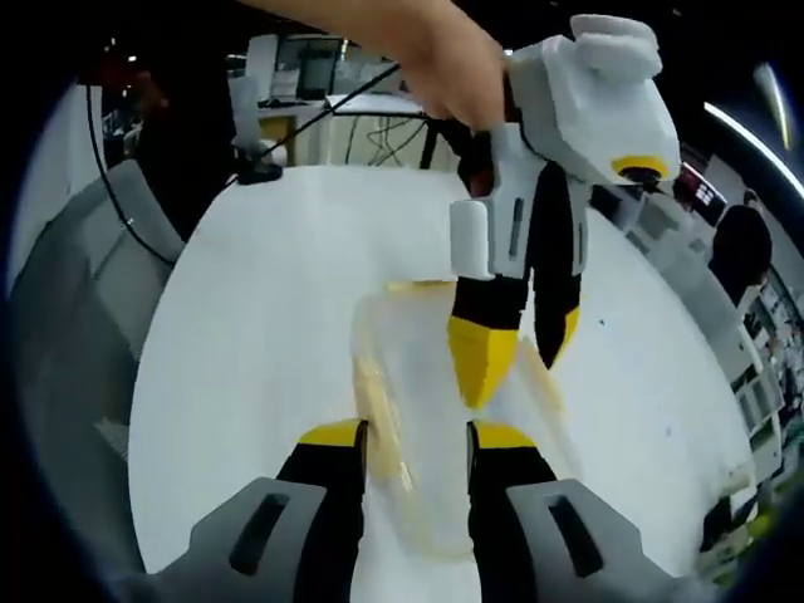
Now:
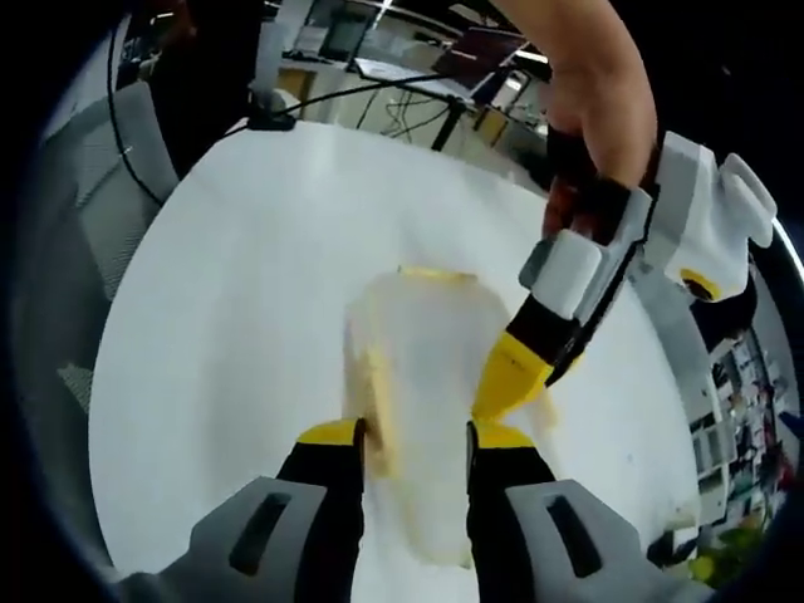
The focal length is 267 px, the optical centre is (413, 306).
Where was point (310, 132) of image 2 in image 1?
[298, 176]
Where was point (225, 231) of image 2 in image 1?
[230, 279]
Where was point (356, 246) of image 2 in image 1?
[347, 273]
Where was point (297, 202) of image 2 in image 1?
[291, 244]
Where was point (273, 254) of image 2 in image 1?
[274, 292]
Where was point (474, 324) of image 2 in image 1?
hidden
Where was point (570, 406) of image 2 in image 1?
[585, 390]
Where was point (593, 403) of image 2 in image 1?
[611, 383]
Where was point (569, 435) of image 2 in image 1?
[587, 419]
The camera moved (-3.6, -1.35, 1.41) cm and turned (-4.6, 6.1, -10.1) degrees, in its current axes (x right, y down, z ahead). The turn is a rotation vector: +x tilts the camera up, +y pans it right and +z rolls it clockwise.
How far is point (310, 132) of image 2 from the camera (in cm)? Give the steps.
Match in image 1: (298, 176)
Lens distortion: too large to triangulate
Depth by eye ≈ 40.0 cm
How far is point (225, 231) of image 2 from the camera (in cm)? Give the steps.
Match in image 1: (230, 279)
Lens distortion: too large to triangulate
Depth by eye ≈ 21.0 cm
